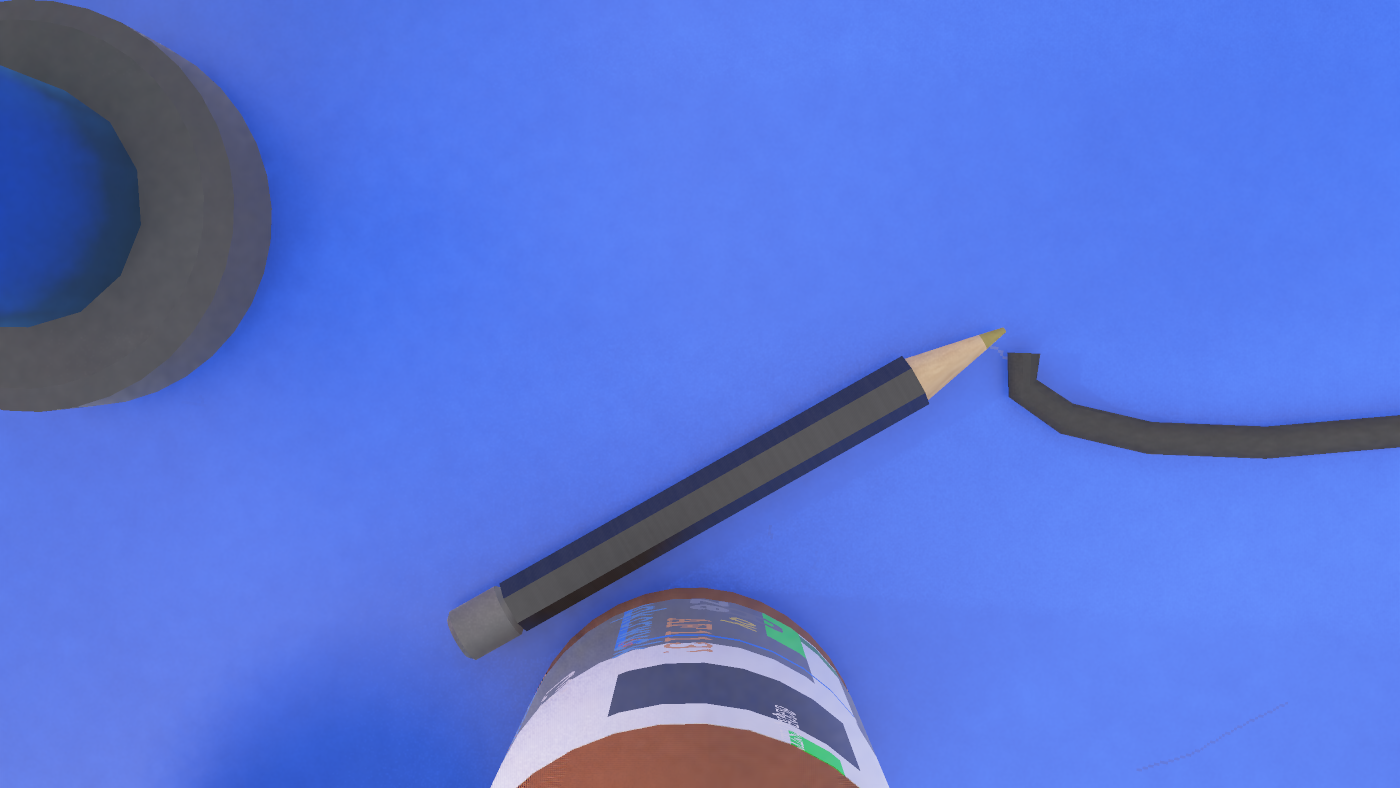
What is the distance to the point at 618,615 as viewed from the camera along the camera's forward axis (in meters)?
0.325

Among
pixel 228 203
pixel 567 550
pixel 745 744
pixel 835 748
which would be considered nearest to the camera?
pixel 745 744

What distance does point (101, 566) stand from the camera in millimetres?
341

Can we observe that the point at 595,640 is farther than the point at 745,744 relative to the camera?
Yes

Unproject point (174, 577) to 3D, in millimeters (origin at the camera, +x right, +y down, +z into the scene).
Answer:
(-98, 34, 341)

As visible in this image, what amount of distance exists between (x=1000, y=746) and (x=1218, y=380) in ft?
0.261

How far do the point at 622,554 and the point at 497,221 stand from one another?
66mm

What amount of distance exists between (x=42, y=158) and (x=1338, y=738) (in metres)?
0.248

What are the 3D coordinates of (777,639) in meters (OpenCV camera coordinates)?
(0.013, 0.041, 0.302)

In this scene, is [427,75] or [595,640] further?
[427,75]

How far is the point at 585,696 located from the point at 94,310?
114mm

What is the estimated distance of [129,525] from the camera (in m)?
0.341

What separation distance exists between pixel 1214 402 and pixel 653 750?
0.172m

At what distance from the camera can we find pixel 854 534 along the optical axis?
34.1 centimetres

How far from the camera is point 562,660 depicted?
1.035ft

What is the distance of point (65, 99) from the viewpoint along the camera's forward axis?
0.954 ft

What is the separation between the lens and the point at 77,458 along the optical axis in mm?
340

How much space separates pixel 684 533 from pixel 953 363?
5.8 cm

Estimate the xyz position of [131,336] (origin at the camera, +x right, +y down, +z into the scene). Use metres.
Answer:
(-0.095, -0.010, 0.305)

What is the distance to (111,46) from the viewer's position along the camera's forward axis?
0.303m

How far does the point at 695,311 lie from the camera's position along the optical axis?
33.9 centimetres

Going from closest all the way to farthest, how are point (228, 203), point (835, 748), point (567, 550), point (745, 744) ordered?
point (745, 744)
point (835, 748)
point (228, 203)
point (567, 550)
